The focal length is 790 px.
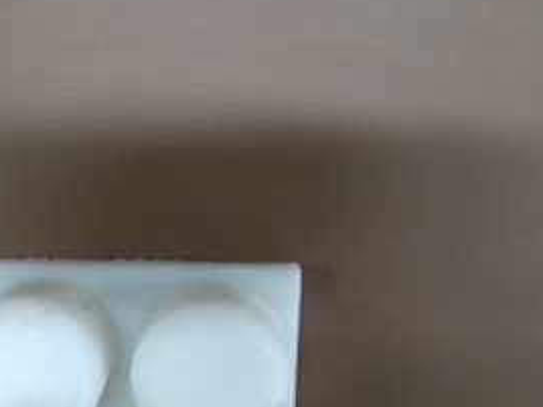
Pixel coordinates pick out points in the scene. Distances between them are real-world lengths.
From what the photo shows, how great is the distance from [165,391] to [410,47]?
75mm

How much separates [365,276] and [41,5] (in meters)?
0.08

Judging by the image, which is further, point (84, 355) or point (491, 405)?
point (491, 405)

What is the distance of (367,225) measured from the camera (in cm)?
15.0

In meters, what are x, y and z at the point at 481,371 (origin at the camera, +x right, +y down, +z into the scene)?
(0.040, 0.033, 0.153)

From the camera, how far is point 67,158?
14.6 cm

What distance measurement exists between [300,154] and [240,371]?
42 mm

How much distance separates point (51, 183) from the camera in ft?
0.48

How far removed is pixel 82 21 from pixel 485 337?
9.5 centimetres

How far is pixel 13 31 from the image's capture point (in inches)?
5.64

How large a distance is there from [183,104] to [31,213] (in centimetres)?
3.6

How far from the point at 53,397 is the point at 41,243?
3.2 centimetres

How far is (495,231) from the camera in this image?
15.1cm

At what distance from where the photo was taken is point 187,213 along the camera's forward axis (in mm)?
148

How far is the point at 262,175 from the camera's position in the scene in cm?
14.8

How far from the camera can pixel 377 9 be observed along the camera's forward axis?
0.479 feet

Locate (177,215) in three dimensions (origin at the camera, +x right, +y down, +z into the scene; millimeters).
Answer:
(-18, 2, 148)

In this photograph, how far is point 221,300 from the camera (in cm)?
13.3

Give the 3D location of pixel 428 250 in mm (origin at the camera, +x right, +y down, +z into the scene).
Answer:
(29, 9, 151)
